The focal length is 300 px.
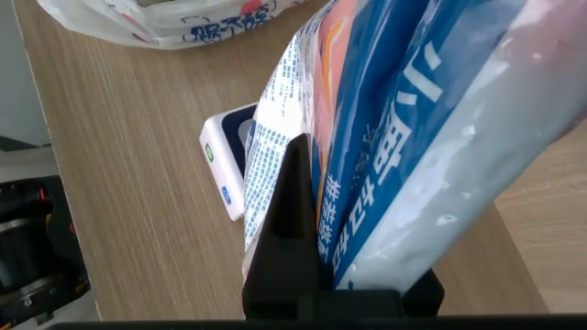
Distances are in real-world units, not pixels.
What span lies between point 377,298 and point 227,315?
0.256 metres

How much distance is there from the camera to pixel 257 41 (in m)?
0.382

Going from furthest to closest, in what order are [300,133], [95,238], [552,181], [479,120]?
1. [552,181]
2. [95,238]
3. [300,133]
4. [479,120]

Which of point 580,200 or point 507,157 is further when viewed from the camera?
point 580,200

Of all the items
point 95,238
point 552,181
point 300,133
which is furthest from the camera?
point 552,181

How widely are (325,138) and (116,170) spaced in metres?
0.273

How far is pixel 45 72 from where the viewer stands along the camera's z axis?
0.963ft

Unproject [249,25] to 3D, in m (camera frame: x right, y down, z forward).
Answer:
(-0.053, -0.172, 0.369)

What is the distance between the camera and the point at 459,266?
38.1cm

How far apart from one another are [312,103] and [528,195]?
0.380 meters

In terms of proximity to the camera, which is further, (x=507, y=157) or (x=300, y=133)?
(x=300, y=133)

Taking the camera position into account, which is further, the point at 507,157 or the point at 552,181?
the point at 552,181

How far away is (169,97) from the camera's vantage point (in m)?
0.326

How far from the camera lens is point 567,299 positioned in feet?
1.133

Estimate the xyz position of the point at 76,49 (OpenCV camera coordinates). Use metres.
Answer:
(-0.224, -0.120, 0.309)

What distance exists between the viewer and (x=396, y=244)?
0.203 feet

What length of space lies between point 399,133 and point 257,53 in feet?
1.156

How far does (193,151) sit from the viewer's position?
0.318m

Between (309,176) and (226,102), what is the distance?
0.898 feet

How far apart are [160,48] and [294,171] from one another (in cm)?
31.3

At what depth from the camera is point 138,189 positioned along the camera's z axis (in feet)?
0.949

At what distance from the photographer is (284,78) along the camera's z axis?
0.132 m

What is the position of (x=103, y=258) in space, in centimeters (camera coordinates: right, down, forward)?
(-16.7, 8.3, 26.4)
